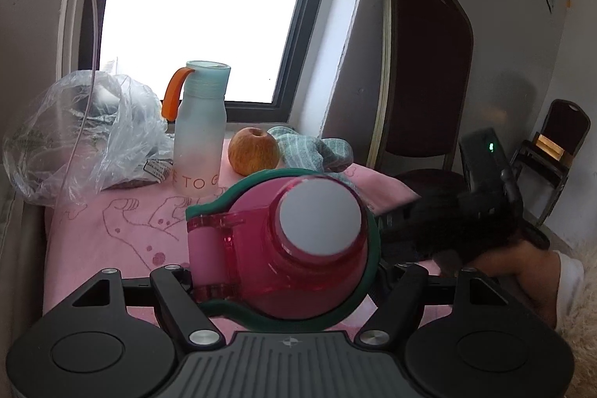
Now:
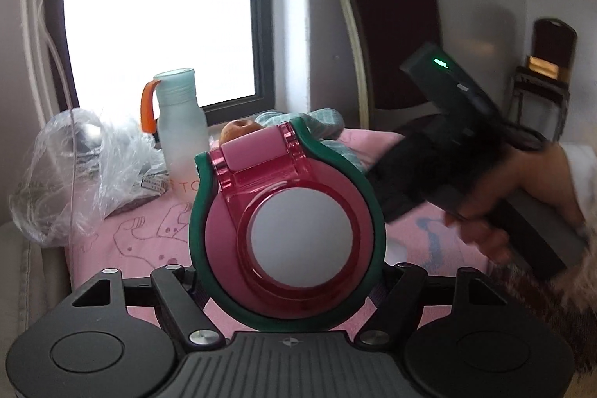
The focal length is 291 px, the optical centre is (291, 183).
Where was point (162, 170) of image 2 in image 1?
[167, 158]
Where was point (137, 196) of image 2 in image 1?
[136, 177]
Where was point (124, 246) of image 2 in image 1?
[112, 226]
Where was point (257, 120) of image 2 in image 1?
[270, 132]
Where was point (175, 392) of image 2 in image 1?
on the gripper
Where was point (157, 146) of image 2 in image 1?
[168, 130]
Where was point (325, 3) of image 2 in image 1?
[367, 35]
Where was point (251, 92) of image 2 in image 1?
[269, 100]
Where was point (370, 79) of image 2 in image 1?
[388, 122]
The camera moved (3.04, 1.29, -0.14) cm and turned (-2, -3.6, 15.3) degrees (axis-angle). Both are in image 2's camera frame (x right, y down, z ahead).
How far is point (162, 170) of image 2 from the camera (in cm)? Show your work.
In image 1: (167, 158)
Lens distortion: too large to triangulate
Depth ~ 36.1 cm
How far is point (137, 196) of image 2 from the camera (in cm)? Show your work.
In image 1: (136, 177)
Lens distortion: too large to triangulate
Depth ~ 33.0 cm
